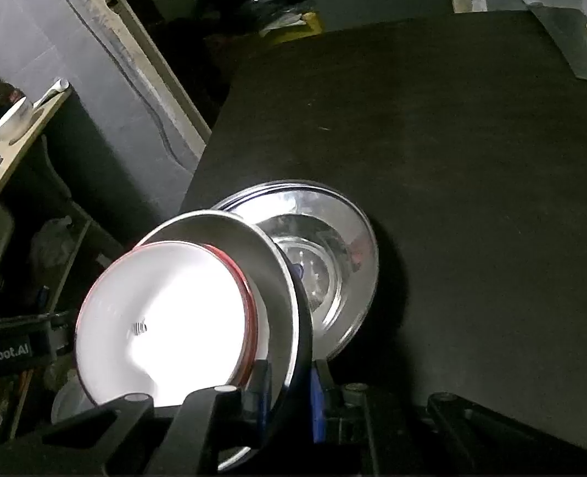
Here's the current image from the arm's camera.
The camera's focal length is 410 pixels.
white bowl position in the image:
166,319
